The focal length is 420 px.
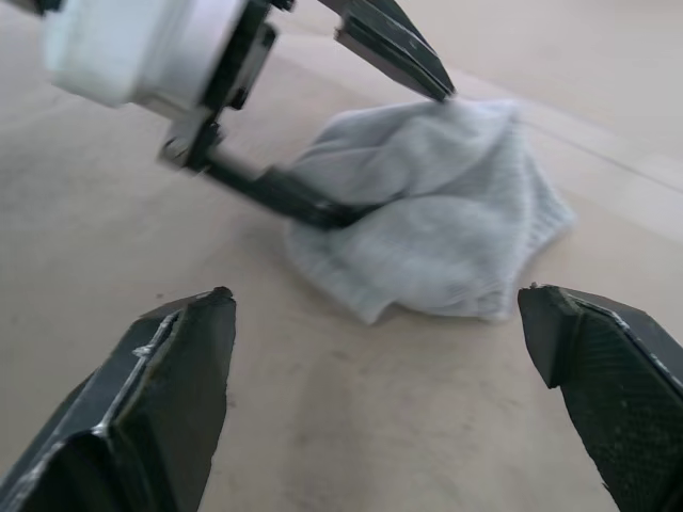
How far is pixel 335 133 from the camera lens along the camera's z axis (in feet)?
0.61

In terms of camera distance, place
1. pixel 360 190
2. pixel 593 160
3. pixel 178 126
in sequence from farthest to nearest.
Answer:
pixel 593 160 → pixel 360 190 → pixel 178 126

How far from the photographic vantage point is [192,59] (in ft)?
0.34

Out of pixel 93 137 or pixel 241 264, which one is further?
pixel 93 137

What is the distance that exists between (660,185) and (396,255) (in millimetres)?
152

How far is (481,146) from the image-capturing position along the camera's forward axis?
0.540 ft

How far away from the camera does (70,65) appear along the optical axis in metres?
0.09

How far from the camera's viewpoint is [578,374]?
0.08 meters

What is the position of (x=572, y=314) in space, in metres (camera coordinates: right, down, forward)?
(0.044, 0.011, 0.079)

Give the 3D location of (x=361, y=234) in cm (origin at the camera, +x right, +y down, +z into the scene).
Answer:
(0.8, -0.8, 16.6)

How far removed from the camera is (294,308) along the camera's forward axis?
170 mm

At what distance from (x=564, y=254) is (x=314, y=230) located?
11.0 centimetres

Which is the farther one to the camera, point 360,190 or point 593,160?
point 593,160

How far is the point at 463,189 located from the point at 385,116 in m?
0.05

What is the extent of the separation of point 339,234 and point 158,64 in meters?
0.09

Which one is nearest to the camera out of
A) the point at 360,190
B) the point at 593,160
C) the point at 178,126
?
the point at 178,126

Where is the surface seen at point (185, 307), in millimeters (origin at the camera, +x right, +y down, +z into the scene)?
(-30, 10, 80)

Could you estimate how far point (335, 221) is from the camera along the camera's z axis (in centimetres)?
16.8

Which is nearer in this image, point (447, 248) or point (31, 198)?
point (447, 248)

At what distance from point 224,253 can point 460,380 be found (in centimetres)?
11.2

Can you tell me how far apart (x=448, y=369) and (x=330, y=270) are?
59 mm

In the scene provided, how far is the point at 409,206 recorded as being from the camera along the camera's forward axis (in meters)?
0.17

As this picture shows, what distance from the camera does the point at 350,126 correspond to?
0.18 meters
